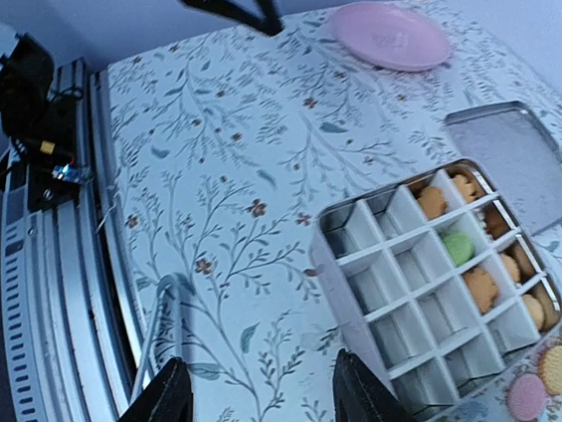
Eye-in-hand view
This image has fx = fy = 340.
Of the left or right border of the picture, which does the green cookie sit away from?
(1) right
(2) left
(2)

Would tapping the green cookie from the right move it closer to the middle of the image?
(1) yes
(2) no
(1)

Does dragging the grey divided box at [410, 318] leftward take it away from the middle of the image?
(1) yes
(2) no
(2)

